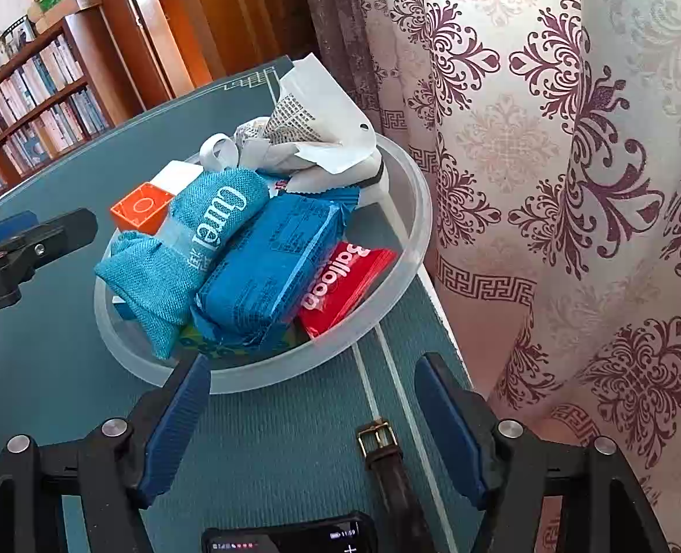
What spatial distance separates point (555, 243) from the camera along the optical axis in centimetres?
15.5

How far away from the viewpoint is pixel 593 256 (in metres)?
0.128

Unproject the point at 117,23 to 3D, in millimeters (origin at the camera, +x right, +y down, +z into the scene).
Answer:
(-861, -1001, 937)

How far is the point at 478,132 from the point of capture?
281mm

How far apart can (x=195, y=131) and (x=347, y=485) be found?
0.424m

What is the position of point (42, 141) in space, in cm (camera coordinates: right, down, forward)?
(-133.6, -60.0, 110.5)

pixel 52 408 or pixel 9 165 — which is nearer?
pixel 52 408

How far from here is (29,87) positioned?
0.912 meters

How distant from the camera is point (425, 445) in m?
0.145

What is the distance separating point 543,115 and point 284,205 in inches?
9.13

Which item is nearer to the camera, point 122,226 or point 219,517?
point 219,517

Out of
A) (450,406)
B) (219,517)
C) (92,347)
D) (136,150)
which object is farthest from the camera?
(136,150)

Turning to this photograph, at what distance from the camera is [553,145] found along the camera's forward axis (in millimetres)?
260

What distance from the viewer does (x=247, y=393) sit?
17.7 cm

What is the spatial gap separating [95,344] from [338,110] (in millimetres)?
233

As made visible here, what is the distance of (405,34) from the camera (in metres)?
0.456

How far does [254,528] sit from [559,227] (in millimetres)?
195
